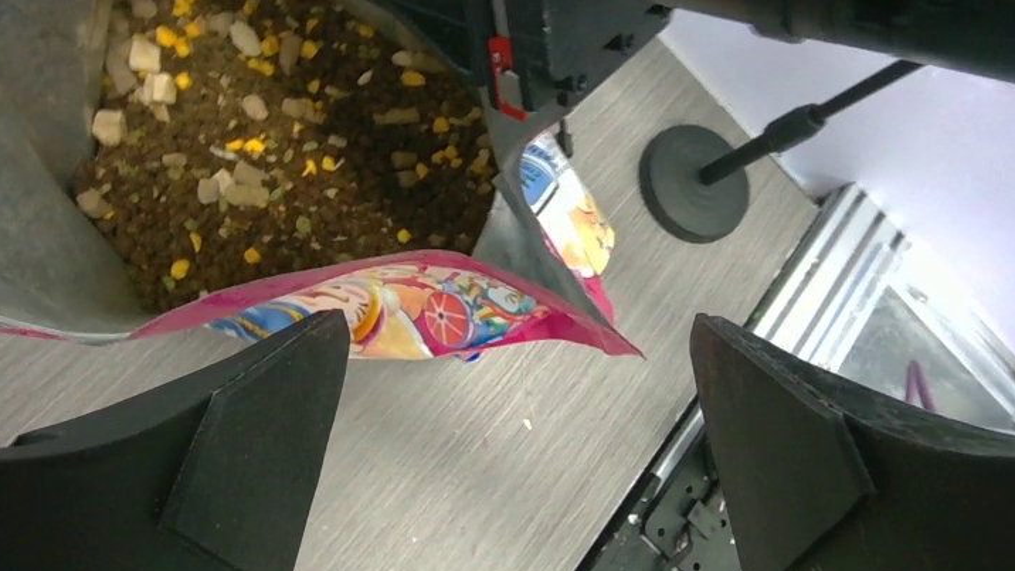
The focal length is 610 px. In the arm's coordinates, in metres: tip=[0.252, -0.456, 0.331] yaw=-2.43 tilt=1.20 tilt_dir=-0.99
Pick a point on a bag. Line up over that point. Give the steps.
Bag: pixel (26, 267)
Going straight down, the gripper lands at: (375, 400)
Gap right in the picture ≈ -0.144 m
Gap up in the picture ≈ 0.030 m
Picture right, in the arm's axes = (cos(yaw), sin(yaw)) = (cos(-2.43), sin(-2.43)) = (-0.757, -0.653)
Picture up, in the arm's axes = (-sin(yaw), cos(yaw)) = (0.653, -0.757)
Move = gap right × picture right + gap up × picture up = -0.144 × (-0.757, -0.653) + 0.030 × (0.653, -0.757) = (0.129, 0.071) m
Target = tip + move = (0.252, -0.456) + (0.129, 0.071) = (0.381, -0.385) m
Length of the move = √(0.129² + 0.071²) = 0.147 m
Already lined up (within 0.02 m)? 0.147 ≥ 0.02, so no
